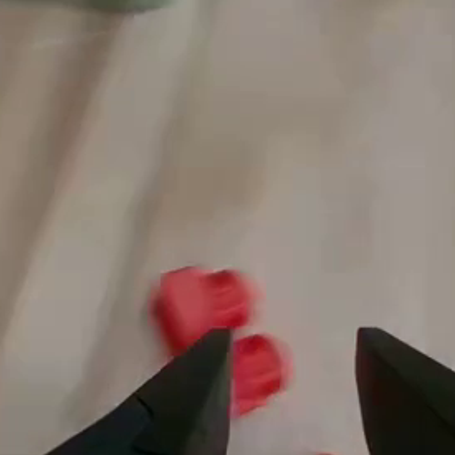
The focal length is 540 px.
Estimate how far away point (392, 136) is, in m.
0.30
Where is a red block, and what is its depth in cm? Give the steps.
Pixel: (201, 301)
Edges: (155, 320), (245, 281)
Span in pixels = √((245 - 155)² + (320 - 281)²) = 98 px
Real span ≈ 4.1 cm
Distance from the camera = focal length × real span / span in pixels = 540 × 4.1 / 98 = 22.6 cm
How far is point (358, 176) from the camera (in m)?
0.29
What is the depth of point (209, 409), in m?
0.07
